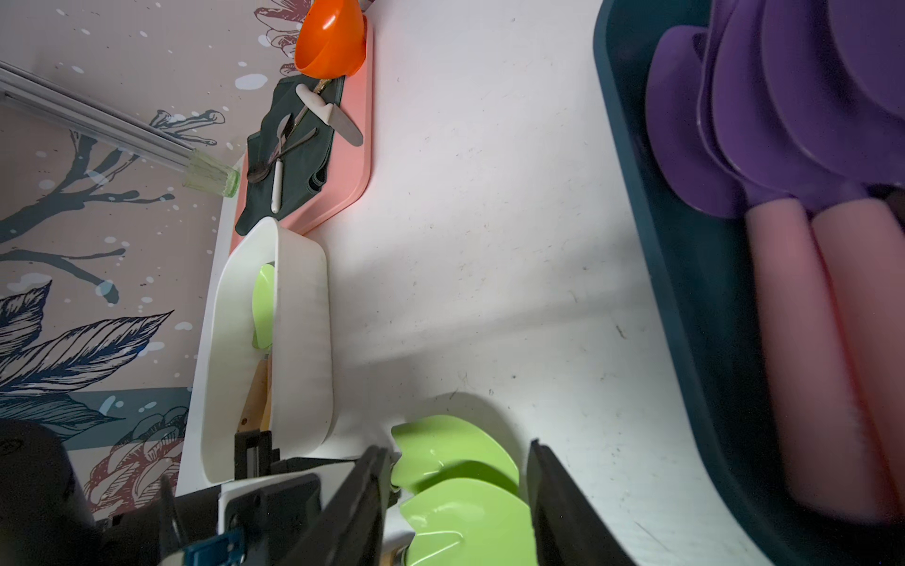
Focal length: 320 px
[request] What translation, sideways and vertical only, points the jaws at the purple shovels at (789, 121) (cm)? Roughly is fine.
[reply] right 12 and up 8
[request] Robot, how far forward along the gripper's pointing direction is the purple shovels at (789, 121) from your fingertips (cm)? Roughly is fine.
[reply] 7
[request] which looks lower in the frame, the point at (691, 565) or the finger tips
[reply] the point at (691, 565)
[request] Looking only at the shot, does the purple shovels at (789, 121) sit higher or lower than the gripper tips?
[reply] higher
